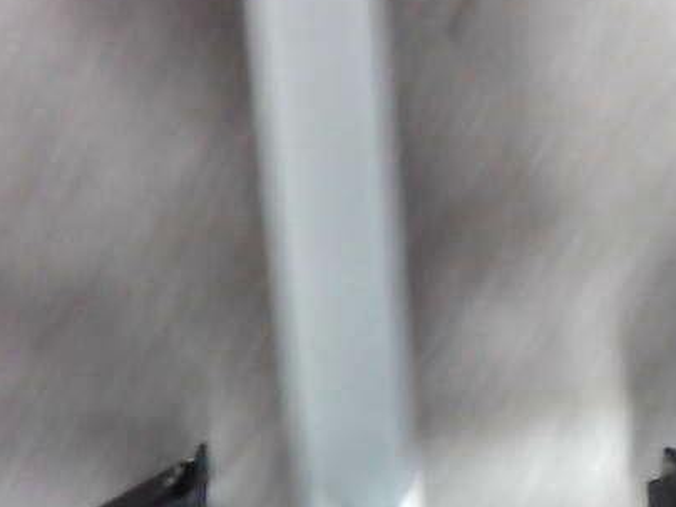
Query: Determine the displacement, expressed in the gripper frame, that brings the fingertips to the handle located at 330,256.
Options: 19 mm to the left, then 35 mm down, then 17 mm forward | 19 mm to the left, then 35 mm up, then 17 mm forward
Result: 19 mm to the left, then 35 mm up, then 17 mm forward
